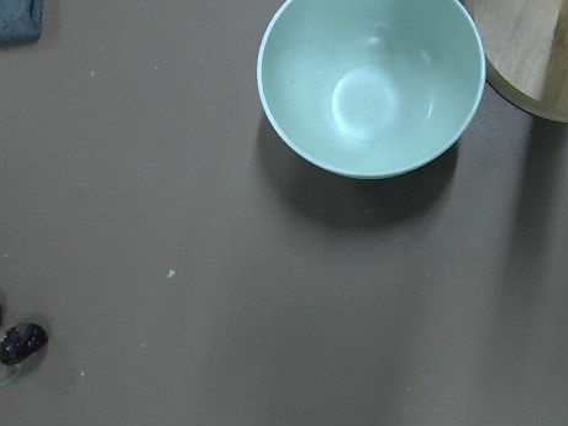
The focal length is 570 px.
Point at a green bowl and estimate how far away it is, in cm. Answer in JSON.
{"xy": [372, 62], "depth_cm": 38.2}
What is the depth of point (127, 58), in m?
0.41
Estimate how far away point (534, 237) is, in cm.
36.5
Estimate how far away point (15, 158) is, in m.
0.40
